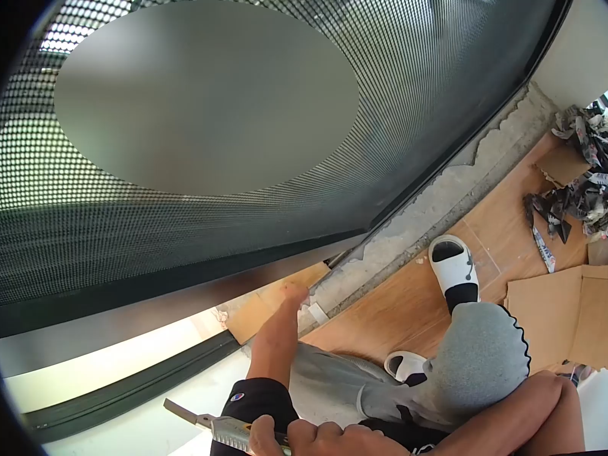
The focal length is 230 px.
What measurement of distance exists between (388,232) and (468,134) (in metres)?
0.378

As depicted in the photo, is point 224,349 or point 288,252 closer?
point 288,252

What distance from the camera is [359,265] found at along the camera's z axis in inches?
28.37

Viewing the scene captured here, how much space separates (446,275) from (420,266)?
3.47 inches

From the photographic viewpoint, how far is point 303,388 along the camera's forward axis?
41.2cm

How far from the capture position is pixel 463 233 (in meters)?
0.521

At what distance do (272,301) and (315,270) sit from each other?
217mm

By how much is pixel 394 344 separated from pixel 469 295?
11.50 inches

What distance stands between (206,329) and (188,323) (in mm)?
121

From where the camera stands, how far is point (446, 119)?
44.1cm

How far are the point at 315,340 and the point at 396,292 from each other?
0.360 metres

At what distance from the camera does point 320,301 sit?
2.625 ft

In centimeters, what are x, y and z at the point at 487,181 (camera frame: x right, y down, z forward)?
(51.5, -14.0, 50.3)

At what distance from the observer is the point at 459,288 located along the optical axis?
1.582 feet

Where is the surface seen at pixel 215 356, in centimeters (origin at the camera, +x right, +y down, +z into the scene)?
(-38.9, 53.2, 82.5)

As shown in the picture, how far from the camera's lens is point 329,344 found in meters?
0.755

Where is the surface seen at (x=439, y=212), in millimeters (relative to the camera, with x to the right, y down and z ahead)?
(383, -46, 585)

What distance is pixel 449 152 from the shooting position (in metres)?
0.479

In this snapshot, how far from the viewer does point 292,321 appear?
51.3 centimetres
